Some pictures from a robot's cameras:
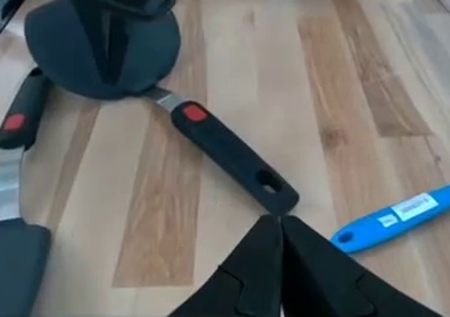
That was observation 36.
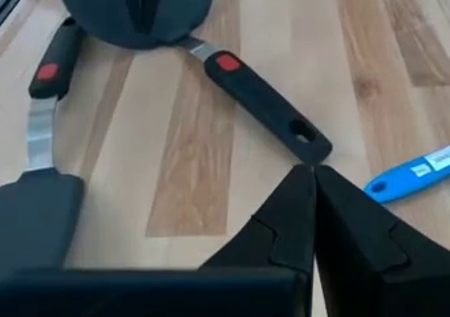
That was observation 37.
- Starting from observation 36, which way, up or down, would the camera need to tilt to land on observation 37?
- Down.
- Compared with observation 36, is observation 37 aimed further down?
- Yes.
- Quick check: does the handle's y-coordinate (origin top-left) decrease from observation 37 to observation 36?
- No.
